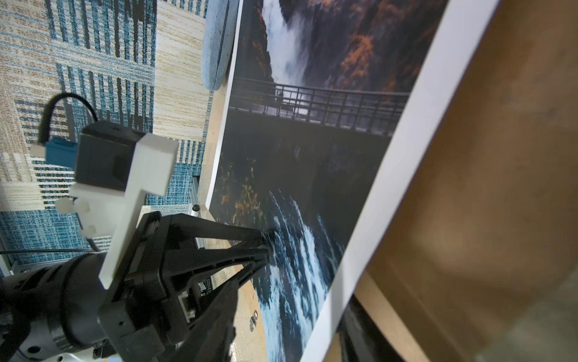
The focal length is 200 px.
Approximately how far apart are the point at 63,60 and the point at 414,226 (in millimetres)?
558

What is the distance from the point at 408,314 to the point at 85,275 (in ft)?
0.645

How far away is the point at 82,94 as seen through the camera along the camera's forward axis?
1.274 feet

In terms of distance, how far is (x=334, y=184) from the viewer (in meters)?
0.107

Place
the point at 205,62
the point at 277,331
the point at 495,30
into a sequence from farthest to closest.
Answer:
the point at 205,62 > the point at 277,331 > the point at 495,30

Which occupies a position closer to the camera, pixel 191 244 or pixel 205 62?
pixel 191 244

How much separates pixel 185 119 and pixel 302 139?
1.498 ft

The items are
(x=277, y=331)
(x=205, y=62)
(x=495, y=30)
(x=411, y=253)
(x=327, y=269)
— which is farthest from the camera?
(x=205, y=62)

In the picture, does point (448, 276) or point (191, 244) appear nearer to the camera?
point (448, 276)

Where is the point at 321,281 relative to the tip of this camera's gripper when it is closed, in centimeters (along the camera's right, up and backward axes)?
(2.2, -0.5, -2.4)

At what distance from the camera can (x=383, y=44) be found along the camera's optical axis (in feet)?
0.263

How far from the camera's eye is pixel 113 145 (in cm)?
10.8

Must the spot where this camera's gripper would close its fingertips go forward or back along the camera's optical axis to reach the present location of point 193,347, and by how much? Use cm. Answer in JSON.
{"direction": "back", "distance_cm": 3.5}

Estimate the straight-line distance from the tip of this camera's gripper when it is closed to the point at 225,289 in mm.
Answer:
27

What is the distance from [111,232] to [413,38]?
0.607ft

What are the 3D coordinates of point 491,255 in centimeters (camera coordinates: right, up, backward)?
(6.7, -2.4, -6.6)

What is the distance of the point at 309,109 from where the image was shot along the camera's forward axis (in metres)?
0.123

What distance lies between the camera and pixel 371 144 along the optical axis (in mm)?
87

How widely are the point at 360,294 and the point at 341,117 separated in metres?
0.087

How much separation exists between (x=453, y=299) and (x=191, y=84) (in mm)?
528

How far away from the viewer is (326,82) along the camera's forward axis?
10.9 centimetres

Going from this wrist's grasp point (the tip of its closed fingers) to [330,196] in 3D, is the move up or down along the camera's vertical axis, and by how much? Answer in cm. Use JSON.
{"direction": "up", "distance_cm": 4.1}

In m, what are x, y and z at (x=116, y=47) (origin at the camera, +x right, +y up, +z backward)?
(-0.310, 0.225, -0.371)

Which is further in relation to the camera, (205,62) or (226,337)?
(205,62)

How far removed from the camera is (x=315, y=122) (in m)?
0.118

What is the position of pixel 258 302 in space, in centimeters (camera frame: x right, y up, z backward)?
(-2.7, -11.4, -19.9)

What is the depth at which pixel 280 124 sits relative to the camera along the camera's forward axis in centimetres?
15.3
